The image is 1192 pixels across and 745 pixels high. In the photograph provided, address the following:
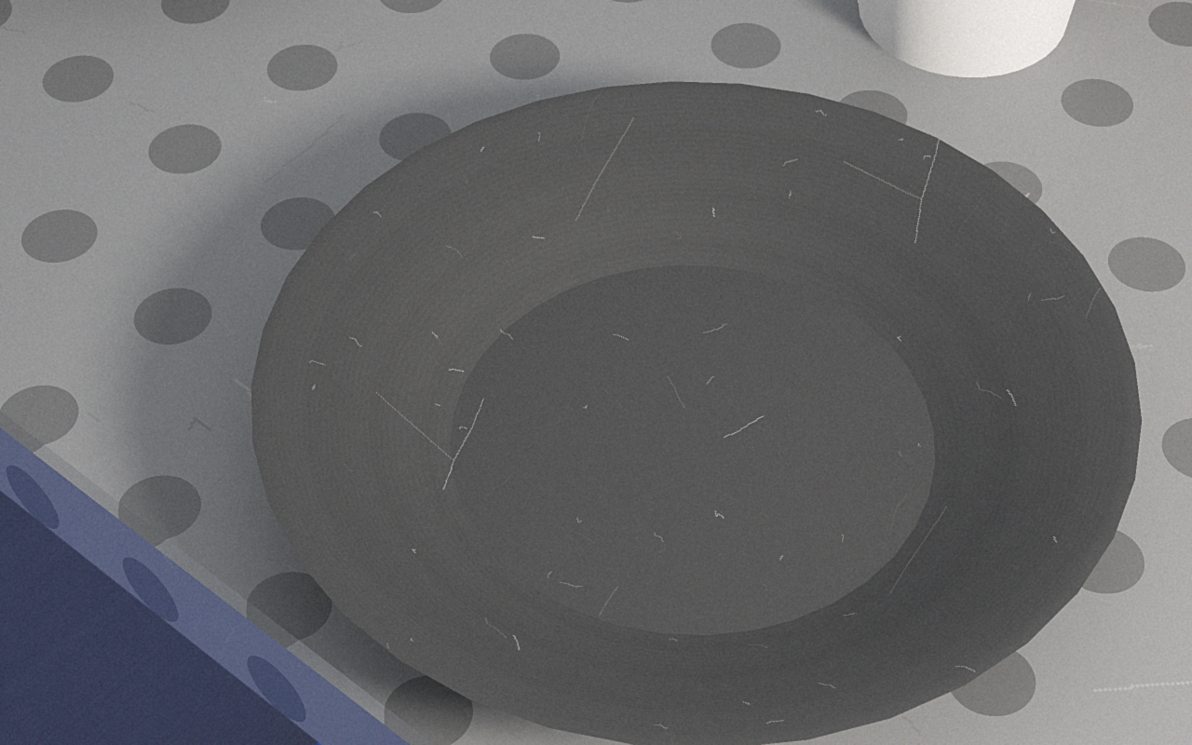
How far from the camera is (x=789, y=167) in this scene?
1.651 feet

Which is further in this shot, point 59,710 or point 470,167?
point 59,710

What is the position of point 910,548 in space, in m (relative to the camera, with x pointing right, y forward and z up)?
(0.059, 0.449, -0.033)

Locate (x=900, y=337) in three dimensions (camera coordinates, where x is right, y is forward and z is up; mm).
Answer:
(61, 484, 7)

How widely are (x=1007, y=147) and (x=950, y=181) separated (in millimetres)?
42

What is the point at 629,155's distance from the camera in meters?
0.505

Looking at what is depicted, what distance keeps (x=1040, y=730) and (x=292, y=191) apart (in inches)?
7.91

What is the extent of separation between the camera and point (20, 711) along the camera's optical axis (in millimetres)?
1210

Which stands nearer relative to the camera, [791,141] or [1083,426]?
[1083,426]

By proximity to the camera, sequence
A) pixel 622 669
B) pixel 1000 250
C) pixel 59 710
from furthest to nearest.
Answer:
pixel 59 710, pixel 1000 250, pixel 622 669

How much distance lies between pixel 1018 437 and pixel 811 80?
0.397ft

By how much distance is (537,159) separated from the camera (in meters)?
0.502

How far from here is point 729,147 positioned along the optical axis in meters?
0.506

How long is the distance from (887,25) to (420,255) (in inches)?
5.05

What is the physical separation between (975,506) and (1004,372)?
32 millimetres

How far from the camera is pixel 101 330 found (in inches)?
19.47

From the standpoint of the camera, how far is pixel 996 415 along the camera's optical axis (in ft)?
1.523

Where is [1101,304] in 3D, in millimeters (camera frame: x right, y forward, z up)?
(98, 466, 13)

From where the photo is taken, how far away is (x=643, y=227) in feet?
1.647

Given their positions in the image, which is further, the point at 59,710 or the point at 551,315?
the point at 59,710

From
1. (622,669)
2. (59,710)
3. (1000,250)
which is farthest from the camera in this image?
(59,710)

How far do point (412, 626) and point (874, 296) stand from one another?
12.8 cm

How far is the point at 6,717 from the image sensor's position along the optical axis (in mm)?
1203
